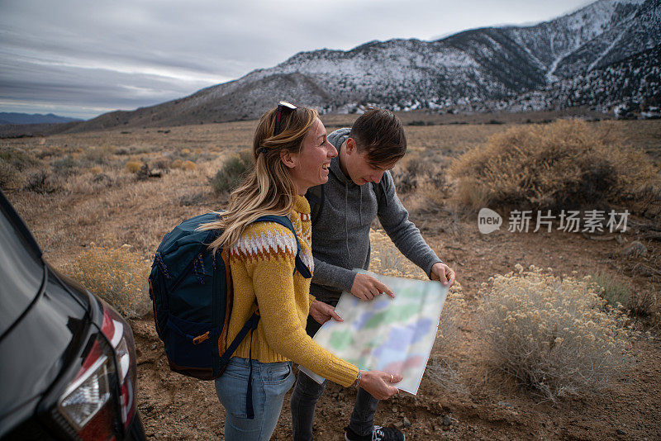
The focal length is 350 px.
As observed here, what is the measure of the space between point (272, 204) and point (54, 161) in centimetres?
1430

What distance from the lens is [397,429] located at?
7.36ft

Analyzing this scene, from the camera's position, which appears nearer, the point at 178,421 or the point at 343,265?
the point at 343,265

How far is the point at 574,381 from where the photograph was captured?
2566mm

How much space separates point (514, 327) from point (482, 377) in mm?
501

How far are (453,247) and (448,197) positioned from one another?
2.08 meters

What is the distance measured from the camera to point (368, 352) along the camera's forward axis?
1.49 m

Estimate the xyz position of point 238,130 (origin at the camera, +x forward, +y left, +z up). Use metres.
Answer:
(43.84, 11.55, 11.24)

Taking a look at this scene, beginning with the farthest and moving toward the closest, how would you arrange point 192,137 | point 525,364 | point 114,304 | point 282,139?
point 192,137 > point 114,304 > point 525,364 > point 282,139

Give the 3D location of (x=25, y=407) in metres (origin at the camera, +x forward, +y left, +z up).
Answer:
(0.65, 0.56, -0.35)

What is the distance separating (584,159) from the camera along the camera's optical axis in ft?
19.4

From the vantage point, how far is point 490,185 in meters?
6.31

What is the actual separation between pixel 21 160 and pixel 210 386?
1207 centimetres

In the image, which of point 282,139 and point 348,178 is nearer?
point 282,139

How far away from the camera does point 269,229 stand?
3.64 feet

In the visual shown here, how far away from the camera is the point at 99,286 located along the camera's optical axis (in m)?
3.29

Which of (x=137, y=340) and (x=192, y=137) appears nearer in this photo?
(x=137, y=340)

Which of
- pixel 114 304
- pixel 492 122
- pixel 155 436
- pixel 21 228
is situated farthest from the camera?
pixel 492 122

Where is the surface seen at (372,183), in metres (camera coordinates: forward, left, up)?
(1.90, -0.23, 0.20)

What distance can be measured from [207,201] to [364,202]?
6.30 meters

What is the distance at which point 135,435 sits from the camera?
0.97m

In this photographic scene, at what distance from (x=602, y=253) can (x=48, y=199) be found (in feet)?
34.0

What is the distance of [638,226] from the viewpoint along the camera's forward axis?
5.50 m
